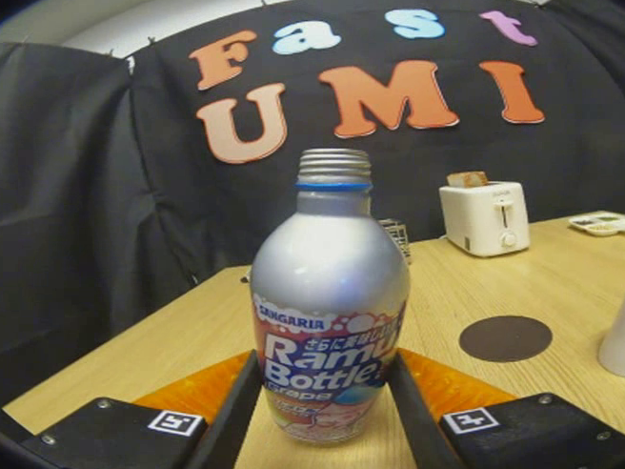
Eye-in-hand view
In the wrist camera image, does the white toaster need to be moved right or left to be at the silver aluminium bottle?
A. left
B. right
Answer:
A
Is the width of the silver aluminium bottle too great for fingers that open to 9 centimetres?
A. Yes
B. No
Answer:
B
With the round dark brown coaster at pixel (505, 337) as the reference, is the silver aluminium bottle to its left or right in the image?
A. right
B. left
Answer:
B
Taking the white toaster as the starting point, is the silver aluminium bottle up or down in the frame?
A. up
B. down
Answer:
B
Given the round dark brown coaster at pixel (505, 337), is the white toaster down or up from it in the picture?
A. down
B. up
Answer:
B
